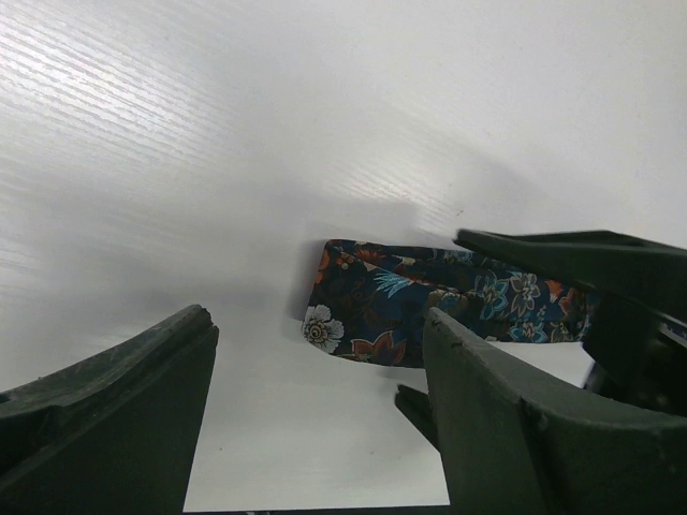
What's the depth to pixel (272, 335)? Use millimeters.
234 millimeters.
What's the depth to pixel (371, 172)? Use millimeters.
246 millimeters.
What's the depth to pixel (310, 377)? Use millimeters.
251 millimeters.
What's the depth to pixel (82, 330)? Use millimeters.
188 millimeters.
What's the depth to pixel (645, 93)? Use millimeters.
357 millimeters.
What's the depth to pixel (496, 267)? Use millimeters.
297 millimeters.
